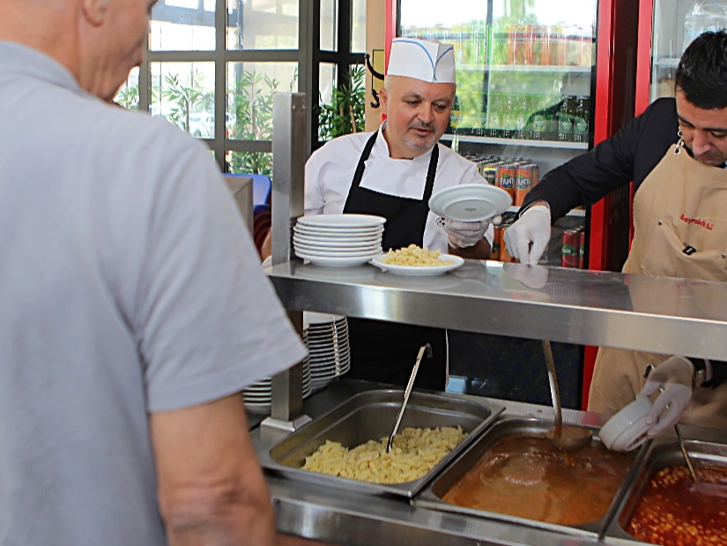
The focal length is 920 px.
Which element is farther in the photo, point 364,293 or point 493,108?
point 493,108

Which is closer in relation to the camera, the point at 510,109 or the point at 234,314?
the point at 234,314

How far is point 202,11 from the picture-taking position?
28.1 ft

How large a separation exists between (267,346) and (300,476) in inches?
41.4

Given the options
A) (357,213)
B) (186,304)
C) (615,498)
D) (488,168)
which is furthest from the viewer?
(488,168)

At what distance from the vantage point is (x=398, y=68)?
3.04 metres

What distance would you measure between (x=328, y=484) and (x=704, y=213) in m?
1.43

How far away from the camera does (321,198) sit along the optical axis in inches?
125

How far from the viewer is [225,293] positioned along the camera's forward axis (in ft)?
3.27

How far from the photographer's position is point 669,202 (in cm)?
276

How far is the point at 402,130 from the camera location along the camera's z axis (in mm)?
3054

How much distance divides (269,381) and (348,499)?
1.70 feet

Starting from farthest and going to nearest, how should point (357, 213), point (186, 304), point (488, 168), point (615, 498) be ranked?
point (488, 168) > point (357, 213) > point (615, 498) > point (186, 304)

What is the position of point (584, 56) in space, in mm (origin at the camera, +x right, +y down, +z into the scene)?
(1011, -991, 4082)

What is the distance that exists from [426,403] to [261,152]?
20.8 ft

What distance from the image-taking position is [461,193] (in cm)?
230

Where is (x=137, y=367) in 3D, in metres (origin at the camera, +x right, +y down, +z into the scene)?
(-0.24, 0.10, 1.00)

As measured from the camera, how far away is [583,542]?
1.69m

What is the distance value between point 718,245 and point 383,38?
8.27 ft

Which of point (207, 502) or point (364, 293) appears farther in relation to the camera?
point (364, 293)

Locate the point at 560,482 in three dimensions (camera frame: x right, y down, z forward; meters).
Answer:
(0.44, 0.47, 2.05)

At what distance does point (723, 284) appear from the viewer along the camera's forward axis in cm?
193

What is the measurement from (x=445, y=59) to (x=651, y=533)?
1769mm
